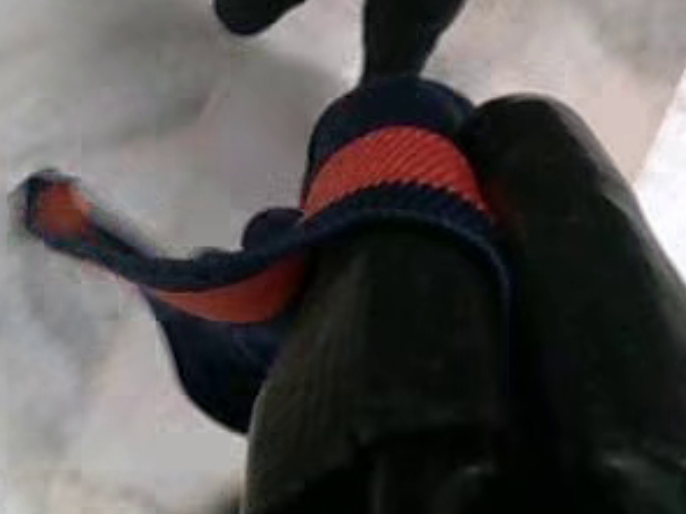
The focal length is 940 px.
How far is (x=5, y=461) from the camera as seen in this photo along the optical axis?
648mm

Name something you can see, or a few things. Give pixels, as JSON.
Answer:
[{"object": "orange-red band", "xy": [261, 280]}]

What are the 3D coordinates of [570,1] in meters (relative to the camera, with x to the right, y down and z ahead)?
(0.175, -0.197, 0.721)

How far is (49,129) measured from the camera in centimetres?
67.5

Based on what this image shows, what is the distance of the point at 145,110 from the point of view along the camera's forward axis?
68.1 centimetres

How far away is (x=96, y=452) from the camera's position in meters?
0.653

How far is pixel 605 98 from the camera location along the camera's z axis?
0.715m

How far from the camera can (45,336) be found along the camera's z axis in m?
0.658

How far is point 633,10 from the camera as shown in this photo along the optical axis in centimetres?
72.5

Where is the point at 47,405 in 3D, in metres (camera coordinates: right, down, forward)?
(-0.205, 0.103, 0.653)

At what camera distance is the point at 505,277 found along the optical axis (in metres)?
0.068
